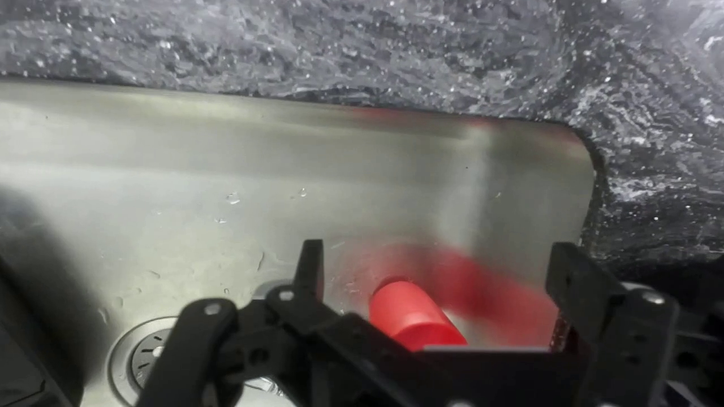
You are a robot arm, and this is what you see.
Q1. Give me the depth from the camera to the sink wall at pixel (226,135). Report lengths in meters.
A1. It's roughly 0.320m from the lens.

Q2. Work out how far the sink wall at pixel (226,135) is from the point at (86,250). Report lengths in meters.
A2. Roughly 0.150m in a straight line.

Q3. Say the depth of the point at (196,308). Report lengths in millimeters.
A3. Its depth is about 106mm.

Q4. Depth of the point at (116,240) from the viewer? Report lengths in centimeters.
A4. It's 33.8cm away.

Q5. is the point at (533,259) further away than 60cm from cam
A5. no

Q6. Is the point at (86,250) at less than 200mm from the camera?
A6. no

